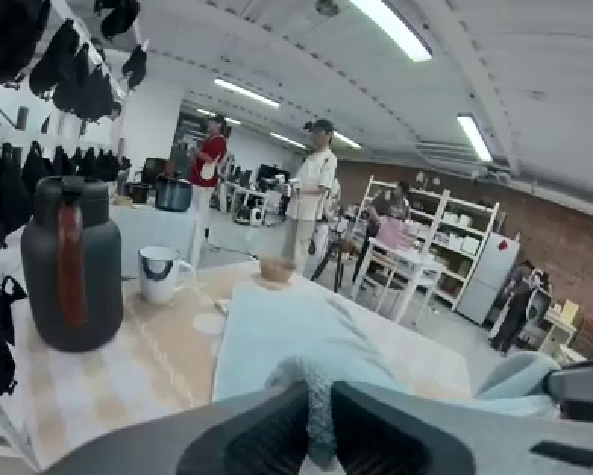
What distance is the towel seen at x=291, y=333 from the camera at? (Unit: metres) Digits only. 0.42
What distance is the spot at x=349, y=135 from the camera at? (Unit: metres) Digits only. 5.38
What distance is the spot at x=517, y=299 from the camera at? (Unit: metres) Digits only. 2.38
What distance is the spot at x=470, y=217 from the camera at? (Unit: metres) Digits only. 3.49
